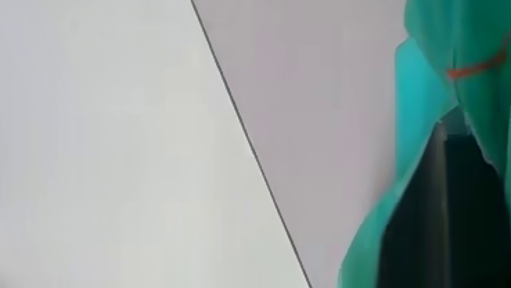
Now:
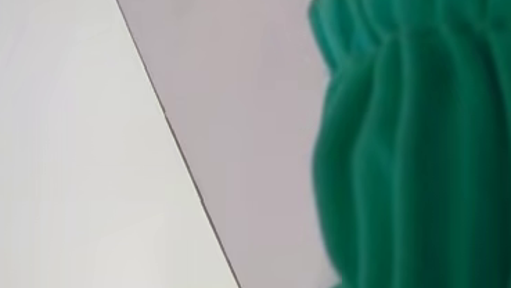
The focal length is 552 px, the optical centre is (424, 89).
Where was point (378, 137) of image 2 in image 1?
moved
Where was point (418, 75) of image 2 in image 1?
moved
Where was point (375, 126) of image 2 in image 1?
moved
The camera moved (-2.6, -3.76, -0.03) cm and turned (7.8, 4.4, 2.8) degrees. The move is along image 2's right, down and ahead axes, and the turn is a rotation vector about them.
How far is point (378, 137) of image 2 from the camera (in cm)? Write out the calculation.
Match in image 1: it moved, so can't triangulate
Estimated depth ≈ 7.2 cm
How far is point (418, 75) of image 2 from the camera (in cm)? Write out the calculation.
Match in image 1: it moved, so can't triangulate
Estimated depth ≈ 7.0 cm
